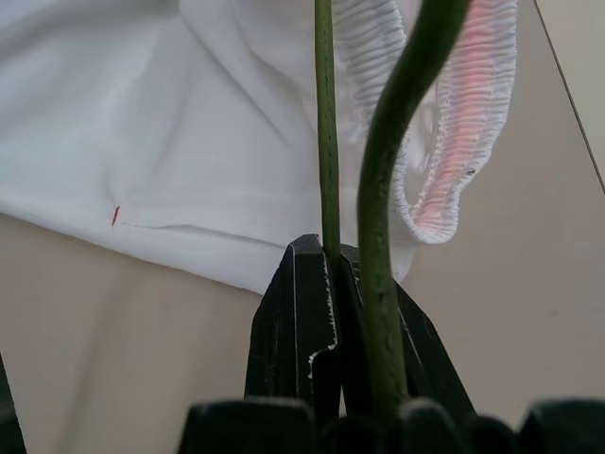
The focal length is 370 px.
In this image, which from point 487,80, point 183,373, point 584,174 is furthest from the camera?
point 584,174

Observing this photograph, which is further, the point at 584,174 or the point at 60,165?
the point at 584,174

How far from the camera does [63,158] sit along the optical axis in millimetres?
177

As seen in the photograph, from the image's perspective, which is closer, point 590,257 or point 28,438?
point 28,438

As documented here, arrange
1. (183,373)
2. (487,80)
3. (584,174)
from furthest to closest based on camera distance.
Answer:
(584,174)
(183,373)
(487,80)

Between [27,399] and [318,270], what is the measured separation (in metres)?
0.172

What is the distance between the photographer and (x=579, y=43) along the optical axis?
0.892ft

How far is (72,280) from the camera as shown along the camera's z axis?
0.572 ft

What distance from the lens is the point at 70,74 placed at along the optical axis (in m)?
0.185

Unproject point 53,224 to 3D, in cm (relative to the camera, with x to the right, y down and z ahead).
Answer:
(-11.3, 0.0, 16.8)

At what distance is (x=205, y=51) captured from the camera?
0.659 ft

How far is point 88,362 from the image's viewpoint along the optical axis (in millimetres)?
172

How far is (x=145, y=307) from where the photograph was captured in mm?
180

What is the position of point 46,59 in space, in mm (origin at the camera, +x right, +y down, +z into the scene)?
(-126, -82, 182)

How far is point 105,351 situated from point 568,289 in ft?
0.888

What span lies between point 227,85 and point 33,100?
94 millimetres

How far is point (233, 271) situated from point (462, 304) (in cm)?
13.2

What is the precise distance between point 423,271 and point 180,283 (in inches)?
5.17

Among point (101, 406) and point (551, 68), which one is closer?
point (101, 406)

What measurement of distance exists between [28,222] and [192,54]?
11.8 cm

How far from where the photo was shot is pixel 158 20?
0.198m

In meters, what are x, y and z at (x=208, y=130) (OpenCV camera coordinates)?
(-0.049, -0.050, 0.198)

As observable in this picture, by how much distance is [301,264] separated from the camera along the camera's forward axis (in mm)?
72
